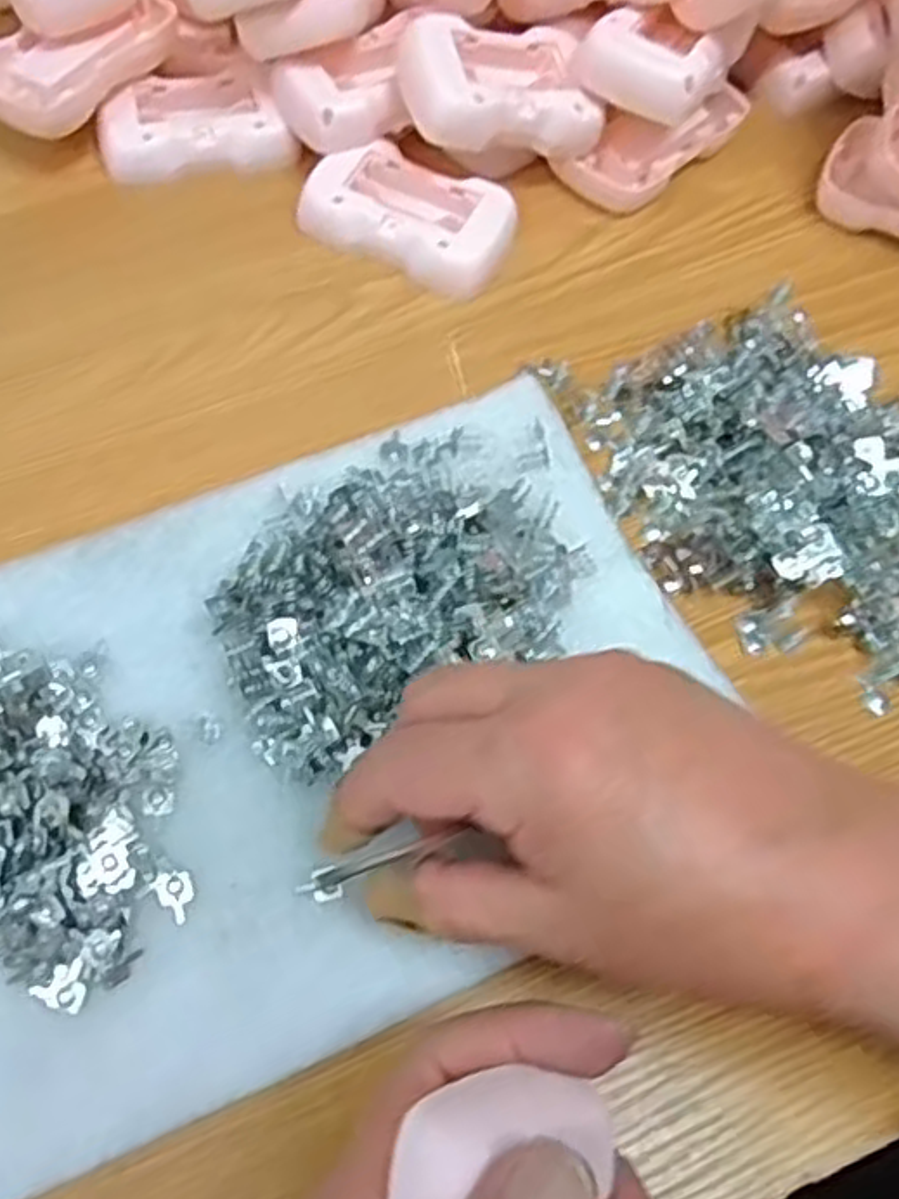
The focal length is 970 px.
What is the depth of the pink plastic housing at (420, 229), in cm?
40.5
